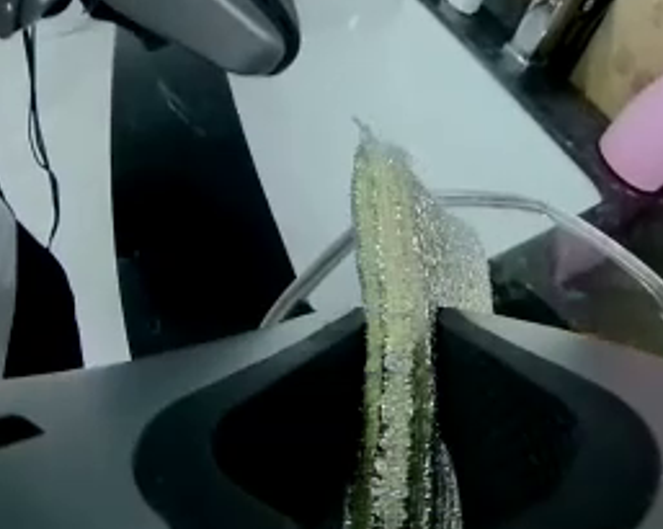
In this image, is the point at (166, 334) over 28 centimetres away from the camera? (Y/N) N.
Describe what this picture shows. A gripper in the foreground holds a shiny yellow-green piece of material above a white and black surface, with a clear tube behind it and a rounded pink object at the right edge.
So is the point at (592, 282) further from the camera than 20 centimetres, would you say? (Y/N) Y.
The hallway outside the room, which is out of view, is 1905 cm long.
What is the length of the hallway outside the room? 1905 cm
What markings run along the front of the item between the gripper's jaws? It has lengthwise stripes in lighter and darker yellow-green.
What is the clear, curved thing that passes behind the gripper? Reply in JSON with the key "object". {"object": "clear tube"}
